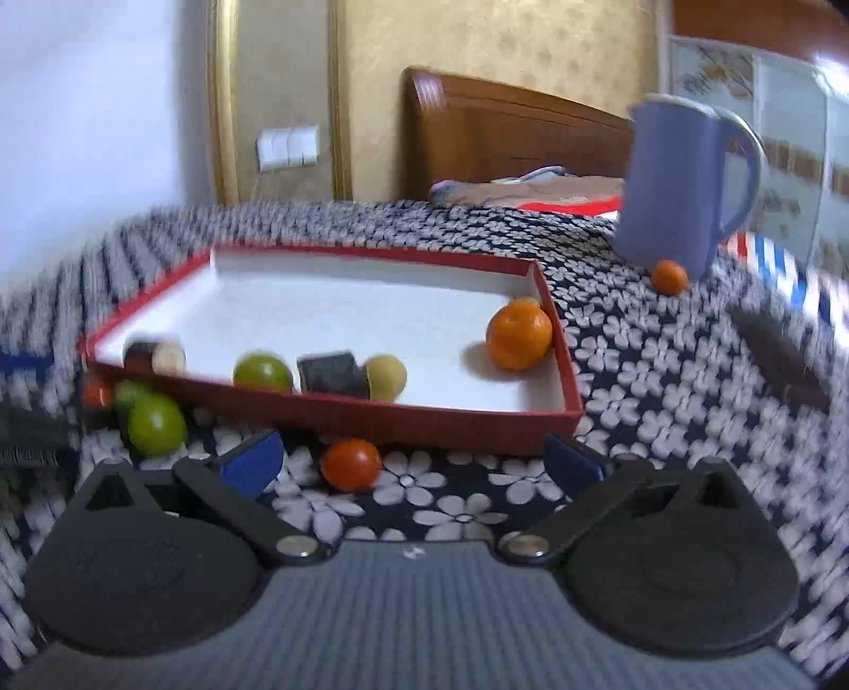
### Which direction, left or right, would the small orange at (520, 327) need to go to end up on the other side of the green tomato at (157, 430) as seen by the camera?
left

### Scanning the photo from top to bottom, do you reach the red tomato at (352, 465) after the small orange at (520, 327)?
yes

### Suppose a gust pushed the red tomato at (352, 465) rightward in the camera's view. Would that bring it nearer to the green tomato at (157, 430) side to side?
no

### Scanning the image from left to right, is the small orange at (520, 327) passed before the red tomato at (352, 465)?
no

